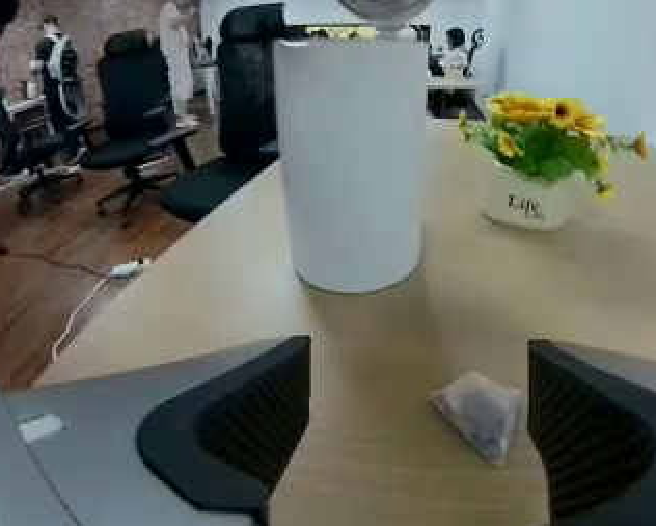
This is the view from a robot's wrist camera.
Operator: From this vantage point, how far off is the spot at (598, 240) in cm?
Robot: 30.8 centimetres
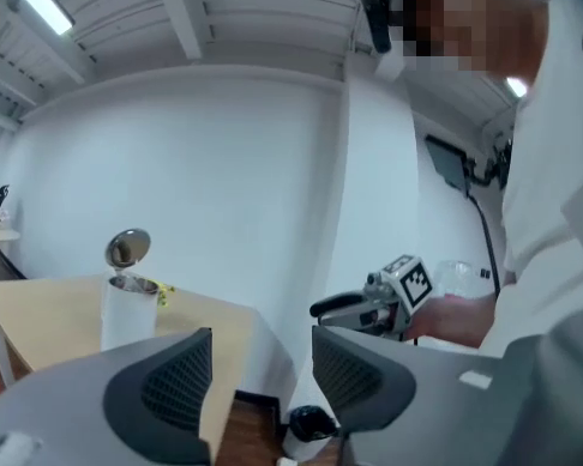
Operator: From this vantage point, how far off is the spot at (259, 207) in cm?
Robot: 121.8 centimetres
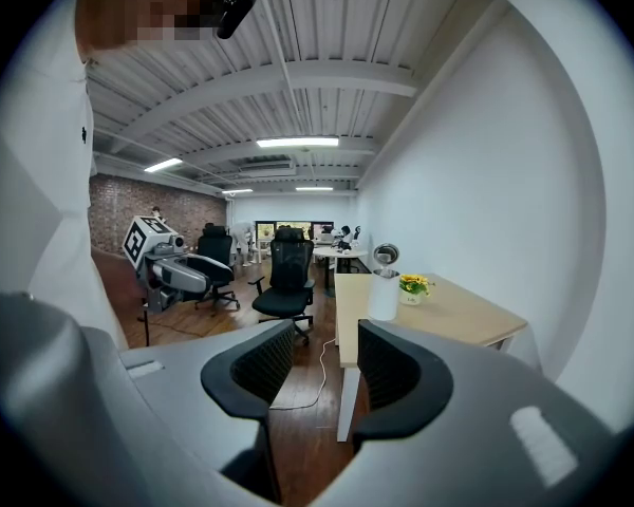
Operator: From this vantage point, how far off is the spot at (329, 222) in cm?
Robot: 566.7 centimetres
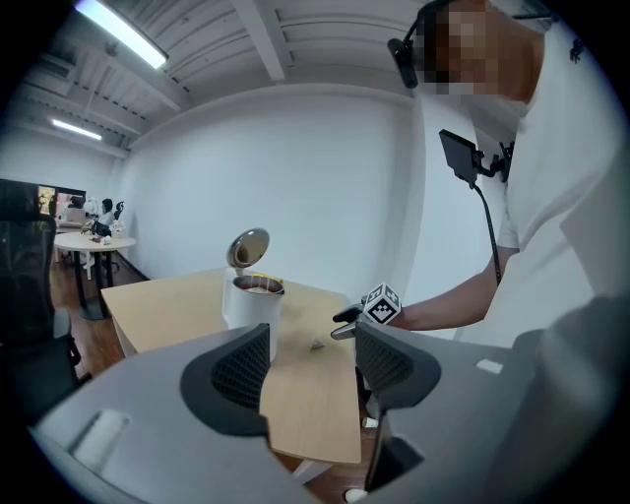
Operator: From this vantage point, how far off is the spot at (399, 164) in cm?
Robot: 102.8 centimetres
